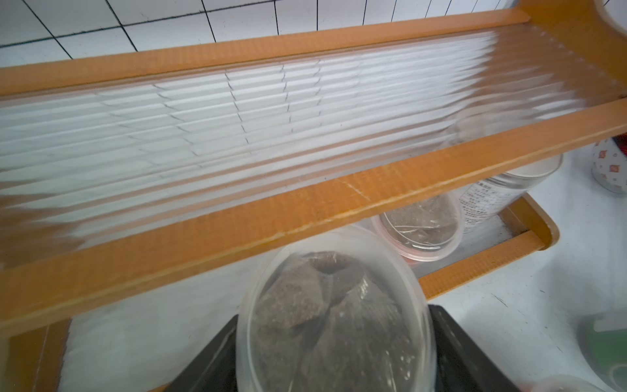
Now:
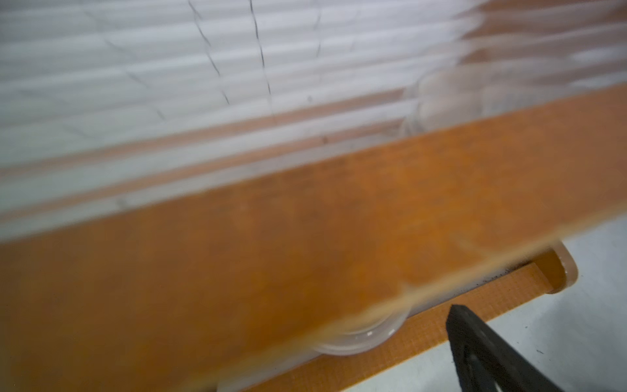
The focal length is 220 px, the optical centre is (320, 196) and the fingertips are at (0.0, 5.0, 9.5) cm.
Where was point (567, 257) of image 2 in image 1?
[551, 223]
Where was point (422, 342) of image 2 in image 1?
[463, 277]
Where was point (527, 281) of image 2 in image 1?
[527, 241]
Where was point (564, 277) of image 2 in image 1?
[551, 236]
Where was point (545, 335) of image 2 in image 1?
[545, 281]
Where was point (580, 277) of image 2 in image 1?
[561, 237]
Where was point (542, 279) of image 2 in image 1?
[537, 239]
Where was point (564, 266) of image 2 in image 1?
[550, 228]
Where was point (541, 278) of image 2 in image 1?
[536, 239]
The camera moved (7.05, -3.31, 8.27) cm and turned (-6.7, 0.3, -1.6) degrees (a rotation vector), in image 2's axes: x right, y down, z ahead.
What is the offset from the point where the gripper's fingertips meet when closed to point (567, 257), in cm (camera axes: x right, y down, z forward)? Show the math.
Match in image 1: (551, 223)
Lens distortion: small
Corrected for the turn = (551, 223) rotated by (6.7, -0.3, 1.6) degrees = (546, 203)
Disparity in y = 203 - 257 = -54 px
Pixels from centre = 203 - 196 = 7 px
Depth = (focal length * move down - pixels from centre * move ahead) / disparity = (220 * (-3.31) - 7 * 8.27) / (-54) = (-728.2 - 57.89) / (-54) = -786.09 / (-54) = 14.6 cm
Right of the camera ~ 16.4 cm
Down from the camera ~ 3.8 cm
From the fingertips = (right, down, depth) - fingertips = (16.4, 3.8, 14.6) - (0.0, 5.0, 9.5) = (16.4, -1.2, 5.1) cm
Would closing now pinch that exact spot? no
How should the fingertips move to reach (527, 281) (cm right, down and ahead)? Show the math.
Match in image 1: (527, 241)
Lens distortion: small
Corrected for the turn = (527, 241) rotated by (6.7, -0.3, 1.6) degrees = (520, 220)
Disparity in y = 220 - 281 = -61 px
Pixels from centre = 220 - 196 = 24 px
Depth = (focal length * move down - pixels from centre * move ahead) / disparity = (220 * (-3.31) - 24 * 8.27) / (-61) = (-728.2 - 198.48) / (-61) = -926.68 / (-61) = 15.2 cm
Right of the camera ~ 14.3 cm
Down from the camera ~ 5.6 cm
From the fingertips = (right, down, depth) - fingertips = (14.3, 5.6, 15.2) - (0.0, 5.0, 9.5) = (14.3, 0.6, 5.7) cm
Would closing now pinch that exact spot? no
